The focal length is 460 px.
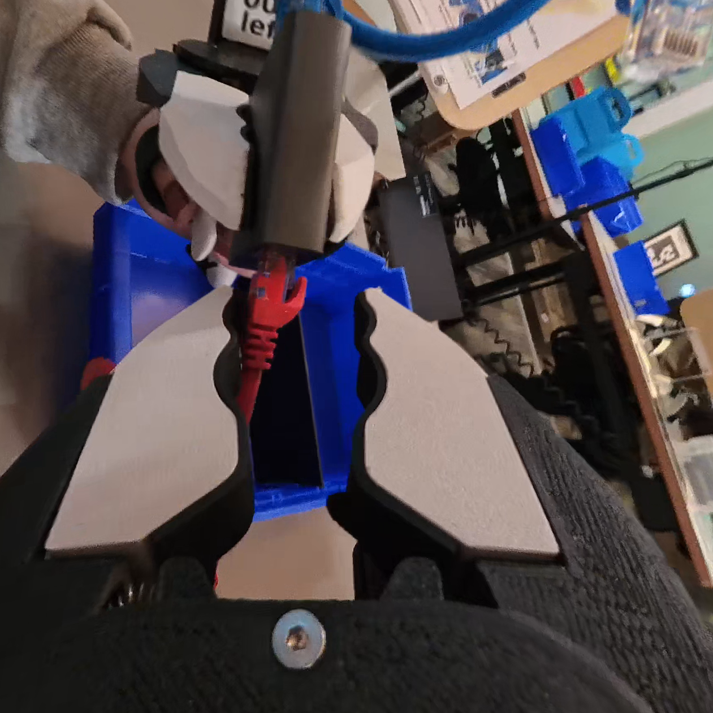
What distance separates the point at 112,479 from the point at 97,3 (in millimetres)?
267

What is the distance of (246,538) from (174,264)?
0.232 metres

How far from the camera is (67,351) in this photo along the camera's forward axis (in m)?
0.280

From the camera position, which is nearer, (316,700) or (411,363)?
(316,700)

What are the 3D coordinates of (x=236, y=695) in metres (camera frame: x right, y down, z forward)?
(-0.013, 0.034, 0.047)

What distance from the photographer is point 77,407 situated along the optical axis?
0.267ft

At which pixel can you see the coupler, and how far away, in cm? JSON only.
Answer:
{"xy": [294, 144], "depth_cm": 10.6}

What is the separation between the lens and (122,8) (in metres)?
0.376

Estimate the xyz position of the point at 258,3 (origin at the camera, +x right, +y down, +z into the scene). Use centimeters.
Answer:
(-4.5, -15.9, 18.9)

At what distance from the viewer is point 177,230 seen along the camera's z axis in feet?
0.734

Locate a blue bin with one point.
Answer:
(135, 267)

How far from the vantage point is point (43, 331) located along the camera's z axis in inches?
10.66

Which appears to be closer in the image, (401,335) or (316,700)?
(316,700)

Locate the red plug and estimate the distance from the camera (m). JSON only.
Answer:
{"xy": [271, 309], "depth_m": 0.115}

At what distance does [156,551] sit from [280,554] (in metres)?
0.363

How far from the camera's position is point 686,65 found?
8.6 cm

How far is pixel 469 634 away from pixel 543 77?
0.648 m

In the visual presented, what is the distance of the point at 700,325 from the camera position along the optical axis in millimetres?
1521

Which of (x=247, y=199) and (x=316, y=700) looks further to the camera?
(x=247, y=199)

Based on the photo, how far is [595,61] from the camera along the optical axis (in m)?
0.538
